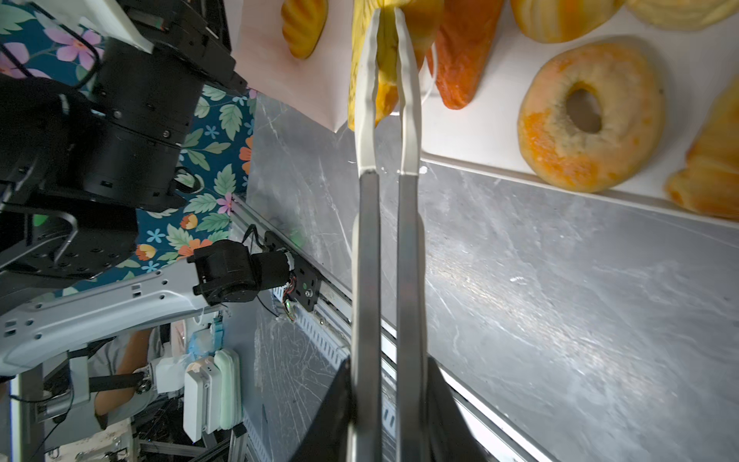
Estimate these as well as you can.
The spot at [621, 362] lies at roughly 19.6 centimeters from the camera.
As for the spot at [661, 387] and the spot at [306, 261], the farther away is the spot at [306, 261].
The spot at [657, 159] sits 17.8 centimeters from the camera.
